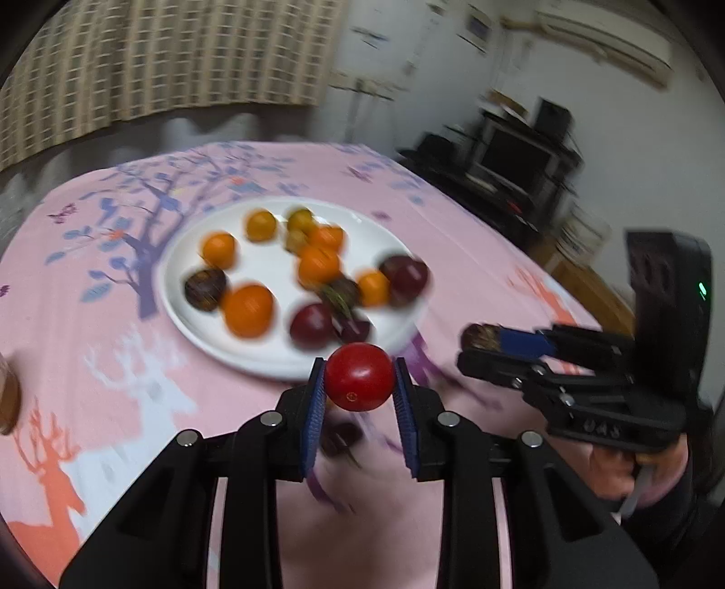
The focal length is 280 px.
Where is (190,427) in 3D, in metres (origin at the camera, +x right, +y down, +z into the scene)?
(-0.115, 0.088, 0.150)

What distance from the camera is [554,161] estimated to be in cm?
100.7

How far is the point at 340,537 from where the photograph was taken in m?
0.122

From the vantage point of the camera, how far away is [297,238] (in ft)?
0.968

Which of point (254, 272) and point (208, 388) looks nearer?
point (208, 388)

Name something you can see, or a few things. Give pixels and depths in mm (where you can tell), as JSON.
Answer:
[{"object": "pink tablecloth", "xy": [113, 362]}, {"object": "white plate", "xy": [181, 308], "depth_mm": 192}, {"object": "red cherry tomato", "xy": [360, 377], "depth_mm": 109}]

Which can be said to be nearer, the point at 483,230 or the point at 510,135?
the point at 483,230

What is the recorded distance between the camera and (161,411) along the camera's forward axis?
0.492 ft

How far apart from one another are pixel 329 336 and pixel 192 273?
0.435 ft

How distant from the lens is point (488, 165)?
134.7 cm

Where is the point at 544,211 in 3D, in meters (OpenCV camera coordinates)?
(0.891, -0.417, 1.078)

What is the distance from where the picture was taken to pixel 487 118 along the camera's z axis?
124.7cm

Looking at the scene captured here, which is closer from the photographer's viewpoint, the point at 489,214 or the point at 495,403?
the point at 495,403

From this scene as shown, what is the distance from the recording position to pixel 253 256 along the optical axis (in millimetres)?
288

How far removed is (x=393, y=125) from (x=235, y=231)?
1.253 m

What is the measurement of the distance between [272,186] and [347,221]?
18.4 centimetres

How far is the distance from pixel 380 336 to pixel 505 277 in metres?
0.248

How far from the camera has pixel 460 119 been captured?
133.3cm
